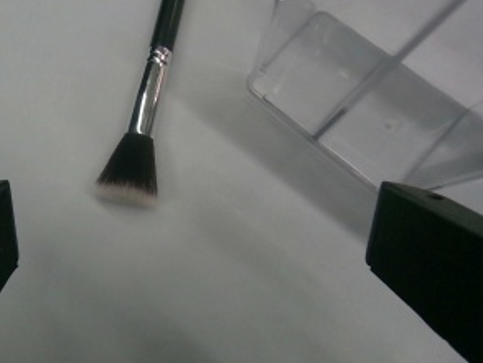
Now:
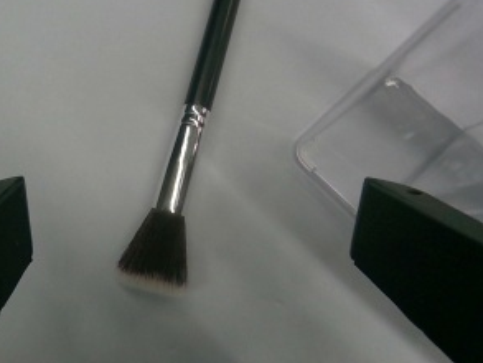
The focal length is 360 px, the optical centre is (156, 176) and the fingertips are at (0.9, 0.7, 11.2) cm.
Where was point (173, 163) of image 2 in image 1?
[141, 94]
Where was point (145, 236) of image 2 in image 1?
[119, 155]
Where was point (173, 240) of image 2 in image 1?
[143, 155]
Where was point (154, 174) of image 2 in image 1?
[125, 109]
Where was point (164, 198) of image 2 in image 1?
[134, 123]
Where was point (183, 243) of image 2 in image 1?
[152, 159]
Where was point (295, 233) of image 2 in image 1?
[251, 150]
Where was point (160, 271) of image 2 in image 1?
[132, 179]
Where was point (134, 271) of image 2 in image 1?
[109, 181]
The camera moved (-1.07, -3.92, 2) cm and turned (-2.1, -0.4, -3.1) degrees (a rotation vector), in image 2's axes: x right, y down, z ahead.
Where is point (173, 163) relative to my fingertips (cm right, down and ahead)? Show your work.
Match in image 1: (141, 94)
Lens distortion: small
Corrected for the turn = (141, 94) rotated by (2.1, 0.4, 3.1) degrees = (148, 79)
Disparity in y = 79 - 163 = -84 px
Pixels from centre = 79 - 176 = -97 px
Depth = (focal length * move down - pixels from centre * move ahead) / disparity = (360 * (-3.92) - (-97) * 2) / (-84) = (-1411.2 - (-194)) / (-84) = -1217.2 / (-84) = 14.5 cm
Right of the camera = (x - centre x) * depth / focal length = (173 - 156) * 14.5 / 360 = 0.7 cm
Down from the camera = (y - centre y) * depth / focal length = (163 - 176) * 14.5 / 360 = -0.5 cm
From the fingertips = (right, down, depth) - fingertips = (0.7, -0.5, 14.5) - (0.9, 0.7, 11.2) = (-0.2, -1.2, 3.3) cm
Would the fingertips close on that exact spot? no
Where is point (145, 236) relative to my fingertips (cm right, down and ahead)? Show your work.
Match in image 1: (119, 155)
Lens distortion: small
Corrected for the turn = (119, 155) rotated by (2.1, 0.4, 3.1) degrees = (123, 140)
Disparity in y = 140 - 236 = -96 px
Pixels from centre = 140 - 176 = -36 px
Depth = (focal length * move down - pixels from centre * move ahead) / disparity = (360 * (-3.92) - (-36) * 2) / (-96) = (-1411.2 - (-72)) / (-96) = -1339.2 / (-96) = 14.0 cm
Right of the camera = (x - centre x) * depth / focal length = (145 - 156) * 14.0 / 360 = -0.4 cm
Down from the camera = (y - centre y) * depth / focal length = (236 - 176) * 14.0 / 360 = 2.3 cm
From the fingertips = (right, down, depth) - fingertips = (-0.4, 2.3, 14.0) - (0.9, 0.7, 11.2) = (-1.3, 1.6, 2.8) cm
Would the fingertips close on that exact spot? no
